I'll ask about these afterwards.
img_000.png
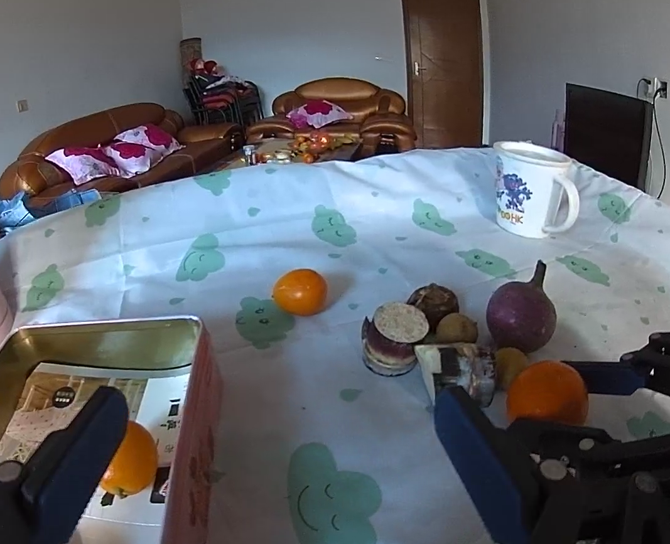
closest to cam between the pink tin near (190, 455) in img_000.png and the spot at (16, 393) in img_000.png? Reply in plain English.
Going with the pink tin near (190, 455) in img_000.png.
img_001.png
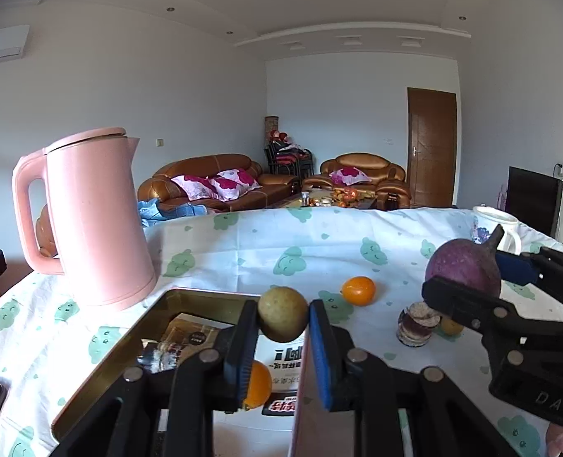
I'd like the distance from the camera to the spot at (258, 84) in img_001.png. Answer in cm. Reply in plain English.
418 cm.
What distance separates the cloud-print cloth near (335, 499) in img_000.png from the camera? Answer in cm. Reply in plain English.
16 cm, roughly.
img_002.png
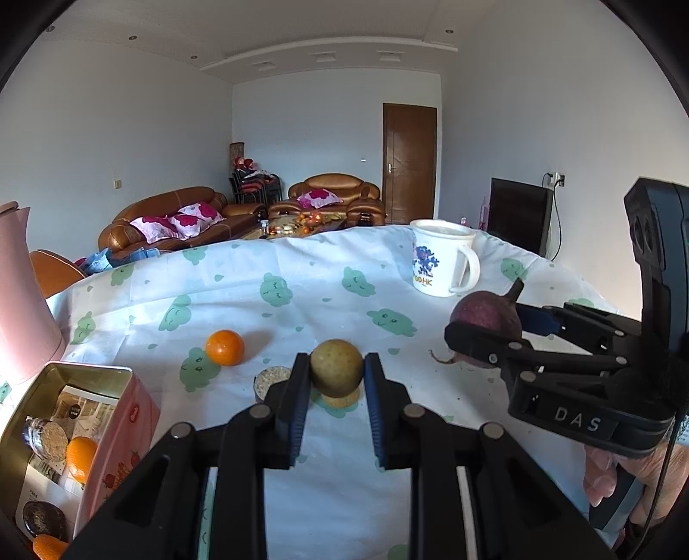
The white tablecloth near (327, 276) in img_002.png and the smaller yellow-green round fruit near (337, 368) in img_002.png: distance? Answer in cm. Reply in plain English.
roughly 30 cm
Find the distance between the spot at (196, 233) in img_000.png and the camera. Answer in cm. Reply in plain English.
Its depth is about 38 cm.
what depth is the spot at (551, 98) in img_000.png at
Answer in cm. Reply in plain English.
Close to 241 cm.
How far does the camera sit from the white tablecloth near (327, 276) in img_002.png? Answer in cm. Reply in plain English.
Its depth is about 40 cm.
